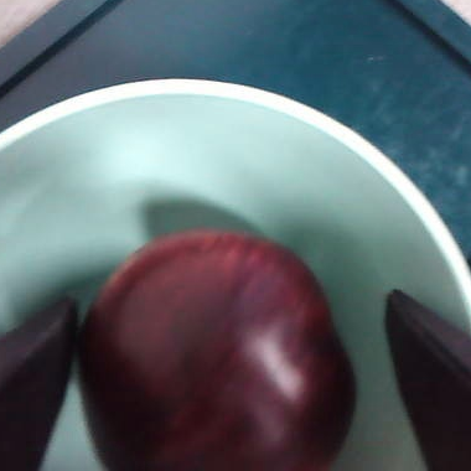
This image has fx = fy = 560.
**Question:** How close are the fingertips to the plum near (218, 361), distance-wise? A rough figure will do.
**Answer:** I estimate 2 cm.

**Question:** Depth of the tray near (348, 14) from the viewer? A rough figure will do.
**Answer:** That's 20 cm.

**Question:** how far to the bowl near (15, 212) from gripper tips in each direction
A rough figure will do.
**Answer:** Head 5 cm to the left, 2 cm up and 1 cm forward.

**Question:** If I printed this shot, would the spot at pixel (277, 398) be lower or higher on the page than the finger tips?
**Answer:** The spot at pixel (277, 398) is lower in the shot.

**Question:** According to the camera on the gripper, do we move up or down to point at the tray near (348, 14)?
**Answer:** Move up in the image.

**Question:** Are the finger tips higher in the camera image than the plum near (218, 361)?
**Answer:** Yes.

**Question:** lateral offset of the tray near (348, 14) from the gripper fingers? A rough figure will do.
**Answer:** Probably 4 cm to the right.

